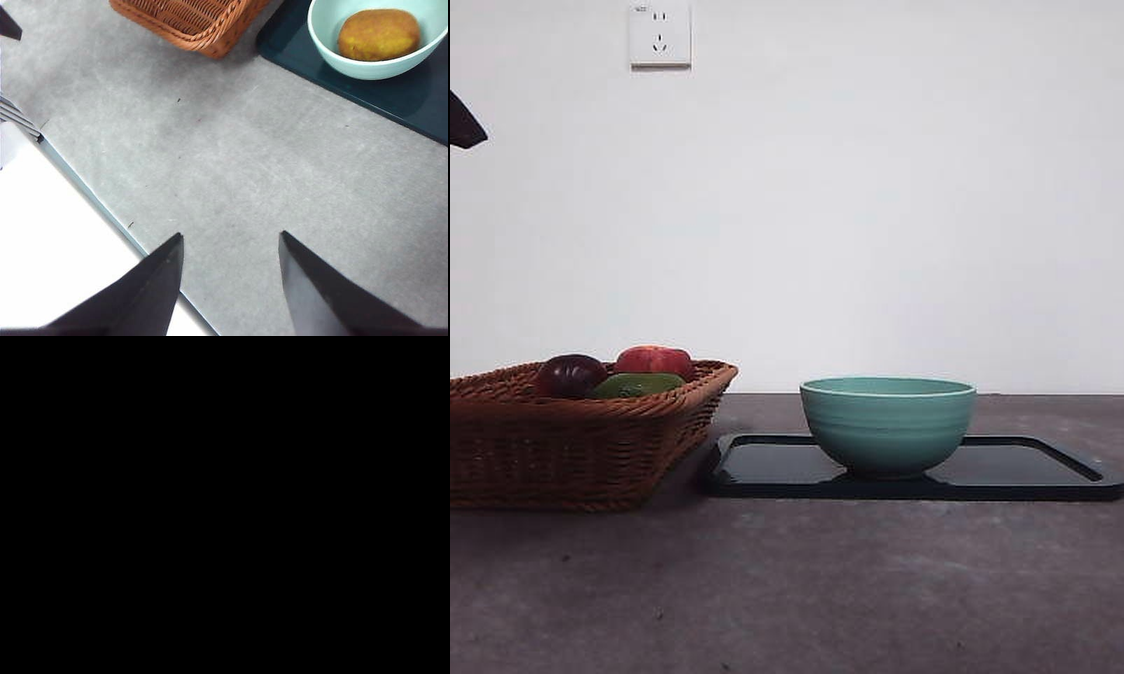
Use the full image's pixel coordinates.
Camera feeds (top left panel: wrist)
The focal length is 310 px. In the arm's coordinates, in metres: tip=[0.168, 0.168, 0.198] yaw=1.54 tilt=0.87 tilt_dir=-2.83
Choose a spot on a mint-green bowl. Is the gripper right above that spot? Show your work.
Mint-green bowl: at (323, 31)
Where the gripper would land: (302, 281)
Error right in the image ≈ 0.047 m
Error up in the image ≈ 0.228 m
Image right, in the arm's axes = (cos(yaw), sin(yaw)) = (cos(1.54), sin(1.54)) = (0.031, 1.000)
Image up, in the arm's axes = (-sin(yaw), cos(yaw)) = (-1.000, 0.031)
Move = error right × image right + error up × image up = 0.047 × (0.031, 1.000) + 0.228 × (-1.000, 0.031) = (-0.227, 0.054) m
Goal = tip + move = (0.168, 0.168) + (-0.227, 0.054) = (-0.059, 0.222) m
Distance to move = √((-0.227)² + 0.054²) = 0.233 m
Lined up (within 0.02 m)? 0.233 ≥ 0.02, so no
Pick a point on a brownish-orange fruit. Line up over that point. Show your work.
Brownish-orange fruit: at (378, 33)
Where the gripper would land: (302, 281)
Error right in the image ≈ 0.091 m
Error up in the image ≈ 0.201 m
Image right, in the arm's axes = (cos(yaw), sin(yaw)) = (cos(1.54), sin(1.54)) = (0.031, 1.000)
Image up, in the arm's axes = (-sin(yaw), cos(yaw)) = (-1.000, 0.031)
Move = error right × image right + error up × image up = 0.091 × (0.031, 1.000) + 0.201 × (-1.000, 0.031) = (-0.198, 0.097) m
Goal = tip + move = (0.168, 0.168) + (-0.198, 0.097) = (-0.030, 0.265) m
Distance to move = √((-0.198)² + 0.097²) = 0.220 m
Lined up before moving (within 0.02 m)? 0.220 ≥ 0.02, so no
